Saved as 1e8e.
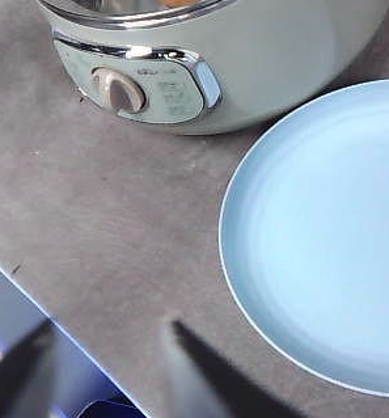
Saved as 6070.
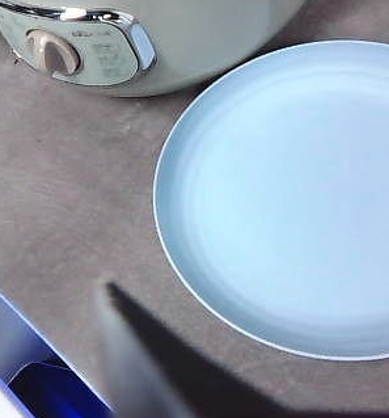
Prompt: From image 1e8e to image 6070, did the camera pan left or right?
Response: right

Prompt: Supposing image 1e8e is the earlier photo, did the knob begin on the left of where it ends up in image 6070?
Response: no

